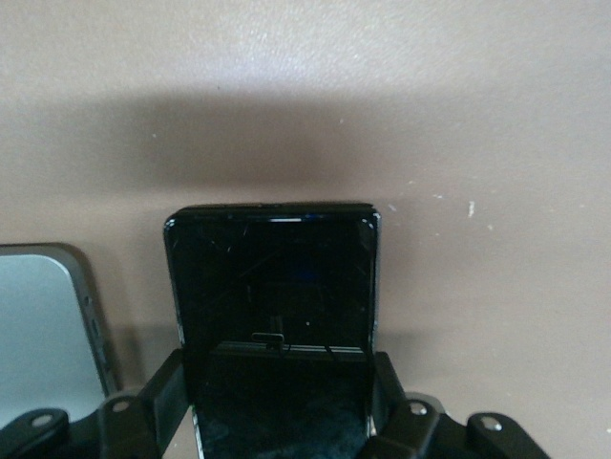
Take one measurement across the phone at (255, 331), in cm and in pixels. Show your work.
Real size ≈ 7.0 cm
Endpoints: (179, 331), (374, 331)
Size in the image = 374 − 179 = 195 px
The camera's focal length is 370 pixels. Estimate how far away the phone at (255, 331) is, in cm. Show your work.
Depth = focal length × real size ÷ size in the image = 370 × 7.0 ÷ 195 = 13.3 cm
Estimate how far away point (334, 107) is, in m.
0.122
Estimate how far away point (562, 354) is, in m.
0.158
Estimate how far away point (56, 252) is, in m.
0.130
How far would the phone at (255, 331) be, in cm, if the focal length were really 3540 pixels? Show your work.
Depth = focal length × real size ÷ size in the image = 3540 × 7.0 ÷ 195 = 127.1 cm
